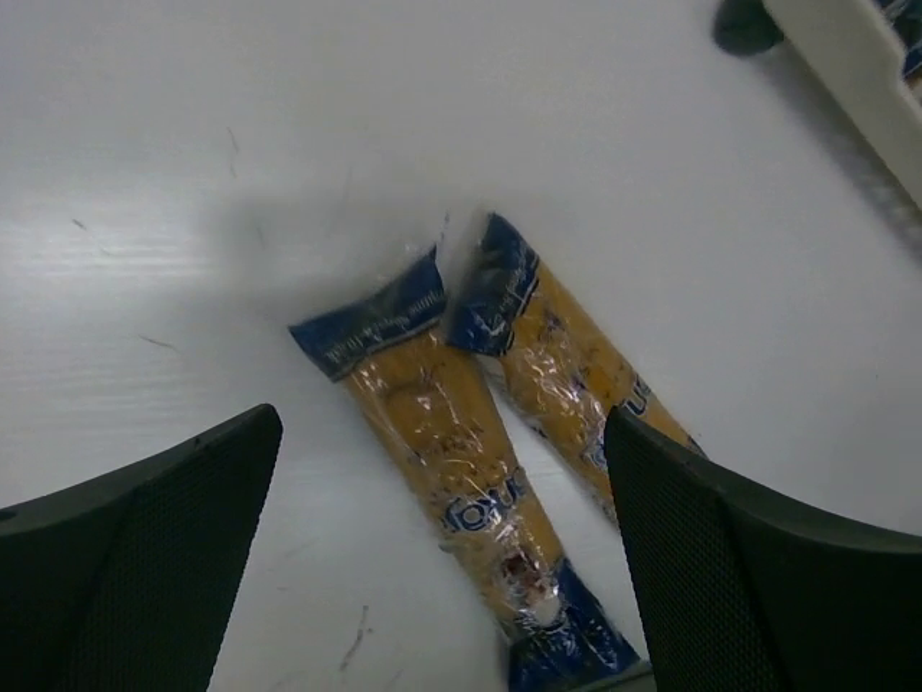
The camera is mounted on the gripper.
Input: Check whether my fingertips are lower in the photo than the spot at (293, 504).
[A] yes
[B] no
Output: B
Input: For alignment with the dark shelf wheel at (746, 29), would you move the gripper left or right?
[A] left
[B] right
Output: B
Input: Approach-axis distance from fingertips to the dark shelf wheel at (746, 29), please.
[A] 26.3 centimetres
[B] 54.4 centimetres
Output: A
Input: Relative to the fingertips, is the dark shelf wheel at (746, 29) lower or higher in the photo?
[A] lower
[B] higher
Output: B
